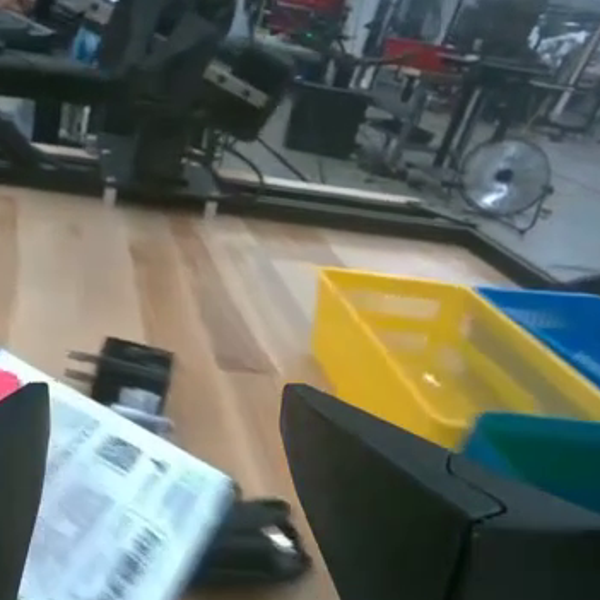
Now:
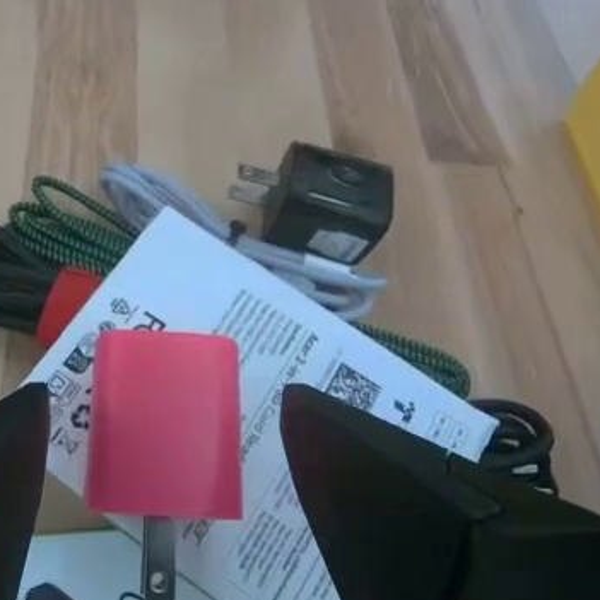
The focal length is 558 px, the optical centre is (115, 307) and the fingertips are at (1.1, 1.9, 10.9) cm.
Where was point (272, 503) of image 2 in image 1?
[53, 518]
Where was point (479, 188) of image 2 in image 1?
[254, 387]
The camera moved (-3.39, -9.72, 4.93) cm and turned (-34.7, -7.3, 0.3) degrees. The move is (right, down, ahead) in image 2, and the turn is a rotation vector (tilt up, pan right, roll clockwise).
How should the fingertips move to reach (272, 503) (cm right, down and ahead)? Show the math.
In image 1: (53, 518)
Lens distortion: small
Without the rotation = (53, 518) rotated by (34.7, 7.3, -0.3) degrees = (128, 167)
Shift in y = 167 − 503 = -336 px
Pixels from centre = 167 − 307 = -140 px
Depth = (focal length × move down − pixels from centre × move ahead) ÷ shift = (558 × (-9.72) − (-140) × 4.93) ÷ (-336) = (-5423.76 − (-690.2)) ÷ (-336) = -4733.56 ÷ (-336) = 14.1 cm
Right of the camera = (x − centre x) × depth ÷ focal length = (272 − 115) × 14.1 ÷ 558 = 4.0 cm
Down from the camera = (y − centre y) × depth ÷ focal length = (503 − 307) × 14.1 ÷ 558 = 5.0 cm
From the fingertips = (right, down, depth) − fingertips = (4.0, 5.0, 14.1) − (1.1, 1.9, 10.9) = (2.9, 3.1, 3.2) cm
Would closing now pinch that exact spot? no
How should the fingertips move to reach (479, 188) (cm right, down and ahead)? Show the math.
In image 1: (254, 387)
Lens distortion: small
Without the rotation = (254, 387) rotated by (34.7, 7.3, -0.3) degrees = (354, 22)
Shift in y = 22 − 188 = -166 px
Pixels from centre = 22 − 307 = -285 px
Depth = (focal length × move down − pixels from centre × move ahead) ÷ shift = (558 × (-9.72) − (-285) × 4.93) ÷ (-166) = (-5423.76 − (-1405.05)) ÷ (-166) = -4018.71 ÷ (-166) = 24.2 cm
Right of the camera ≈ 16.0 cm
Down from the camera ≈ -5.2 cm
From the fingertips = (right, down, depth) − fingertips = (16.0, -5.2, 24.2) − (1.1, 1.9, 10.9) = (14.9, -7.1, 13.3) cm
Would closing now pinch that exact spot? no
